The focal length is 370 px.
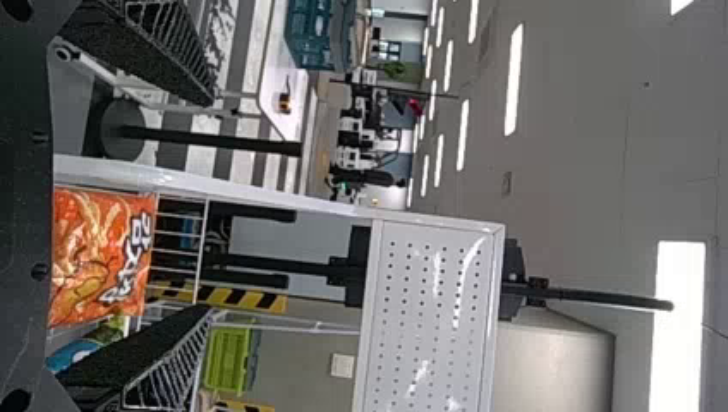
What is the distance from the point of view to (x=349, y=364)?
2113mm

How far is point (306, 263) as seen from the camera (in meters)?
1.436

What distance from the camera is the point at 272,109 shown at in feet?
5.047

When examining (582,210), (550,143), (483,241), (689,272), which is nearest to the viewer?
(483,241)

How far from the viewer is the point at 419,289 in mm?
533

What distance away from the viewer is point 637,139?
85.80 inches

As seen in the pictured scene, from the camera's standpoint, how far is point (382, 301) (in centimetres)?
53.0

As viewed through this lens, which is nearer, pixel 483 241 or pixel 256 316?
pixel 483 241

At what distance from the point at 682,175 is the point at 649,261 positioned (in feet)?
1.520

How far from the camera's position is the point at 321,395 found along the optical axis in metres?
2.099

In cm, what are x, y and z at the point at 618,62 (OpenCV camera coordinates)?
(173.2, -96.6, 250.3)

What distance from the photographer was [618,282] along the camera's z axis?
2.138m

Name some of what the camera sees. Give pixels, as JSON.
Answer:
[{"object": "orange bag", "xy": [102, 258]}]

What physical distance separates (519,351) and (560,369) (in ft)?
0.821

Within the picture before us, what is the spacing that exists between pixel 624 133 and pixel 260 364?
263.0 centimetres

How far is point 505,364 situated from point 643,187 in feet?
4.139

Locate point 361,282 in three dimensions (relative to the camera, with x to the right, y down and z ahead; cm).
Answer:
(-1.1, 30.1, 143.7)

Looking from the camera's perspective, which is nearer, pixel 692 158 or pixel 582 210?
pixel 692 158
